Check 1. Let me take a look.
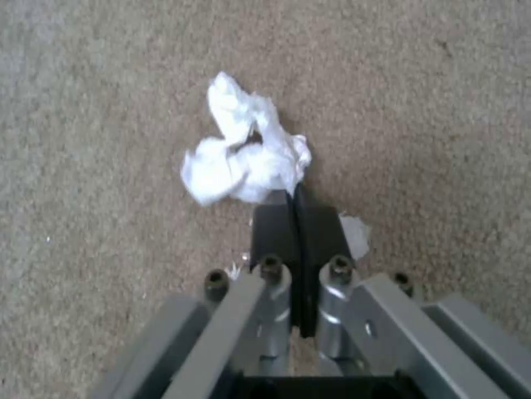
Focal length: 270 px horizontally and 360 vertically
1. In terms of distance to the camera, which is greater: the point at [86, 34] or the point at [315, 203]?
The point at [86, 34]
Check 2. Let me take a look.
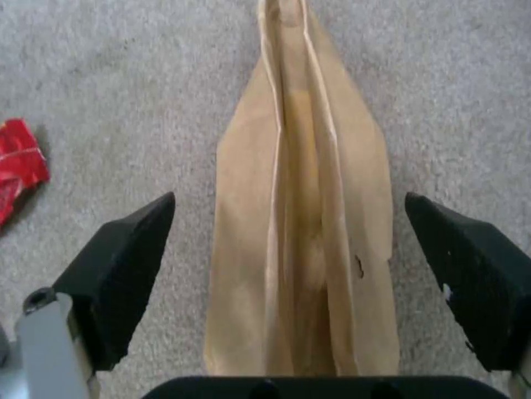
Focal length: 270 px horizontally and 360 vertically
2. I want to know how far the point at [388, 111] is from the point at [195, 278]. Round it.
6 inches
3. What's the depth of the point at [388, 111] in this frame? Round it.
7 inches
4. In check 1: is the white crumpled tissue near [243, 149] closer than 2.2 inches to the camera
No
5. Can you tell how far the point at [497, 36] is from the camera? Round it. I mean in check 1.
5 inches
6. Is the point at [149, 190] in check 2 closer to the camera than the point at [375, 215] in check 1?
No
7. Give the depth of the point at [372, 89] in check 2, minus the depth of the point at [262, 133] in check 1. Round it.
2 inches
